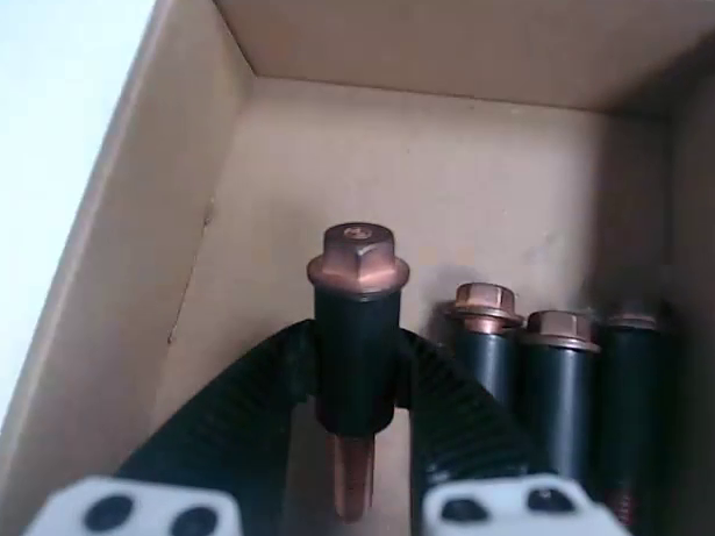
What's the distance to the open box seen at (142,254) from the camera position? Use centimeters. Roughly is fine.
about 14 cm

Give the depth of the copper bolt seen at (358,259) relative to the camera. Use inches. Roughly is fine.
about 4 in

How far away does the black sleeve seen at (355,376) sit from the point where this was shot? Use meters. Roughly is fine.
about 0.12 m

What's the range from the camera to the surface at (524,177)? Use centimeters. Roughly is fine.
about 17 cm

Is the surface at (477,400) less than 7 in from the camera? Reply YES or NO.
YES

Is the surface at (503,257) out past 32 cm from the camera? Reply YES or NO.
NO

